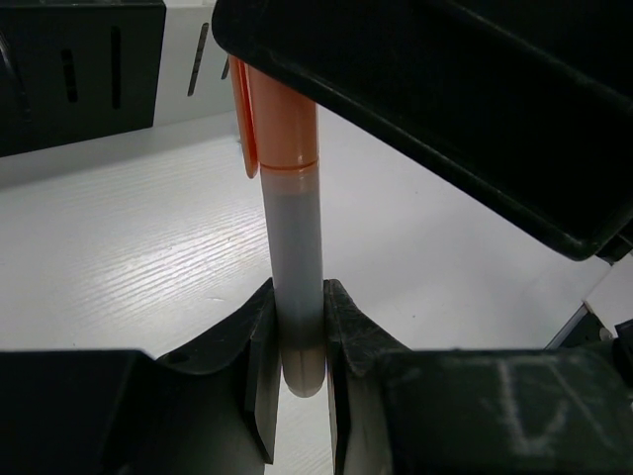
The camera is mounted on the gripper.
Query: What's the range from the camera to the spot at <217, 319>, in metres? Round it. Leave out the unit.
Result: 0.31
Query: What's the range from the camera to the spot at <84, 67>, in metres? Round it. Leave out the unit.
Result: 0.26
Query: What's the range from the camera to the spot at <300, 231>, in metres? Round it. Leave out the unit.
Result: 0.10
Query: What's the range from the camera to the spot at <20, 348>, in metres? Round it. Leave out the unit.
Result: 0.25
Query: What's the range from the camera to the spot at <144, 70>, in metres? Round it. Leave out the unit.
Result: 0.29
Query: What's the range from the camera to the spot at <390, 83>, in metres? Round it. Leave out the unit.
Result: 0.07
